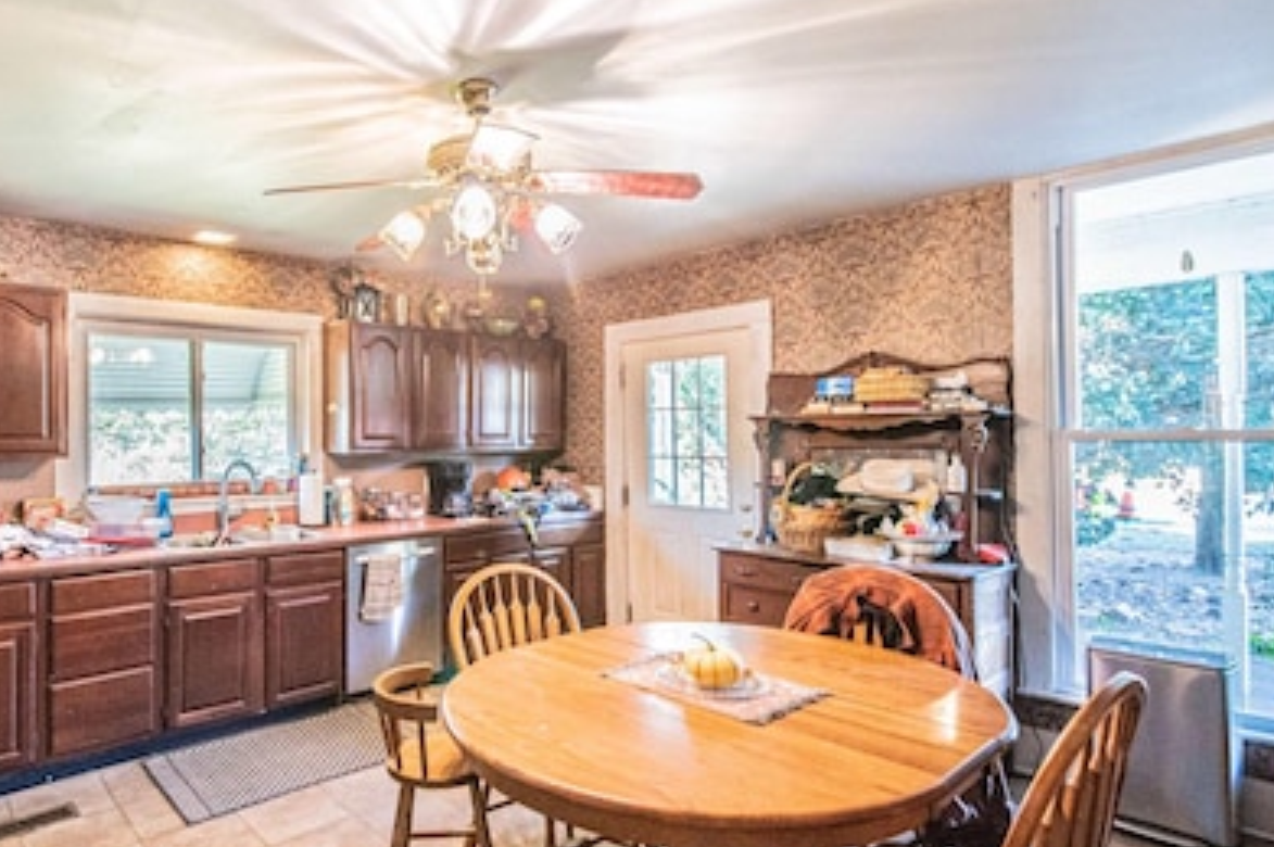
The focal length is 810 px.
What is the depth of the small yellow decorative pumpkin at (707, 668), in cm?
199.2
